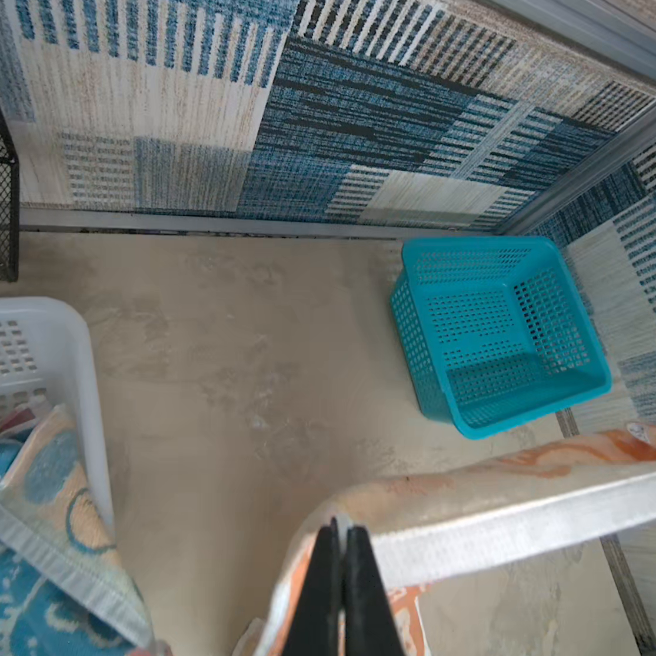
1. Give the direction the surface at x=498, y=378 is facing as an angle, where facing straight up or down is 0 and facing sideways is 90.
3°.
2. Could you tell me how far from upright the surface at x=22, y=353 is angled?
14°.
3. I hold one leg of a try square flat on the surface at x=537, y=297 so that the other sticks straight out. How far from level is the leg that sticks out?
7°.
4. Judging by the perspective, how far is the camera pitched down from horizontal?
59°.
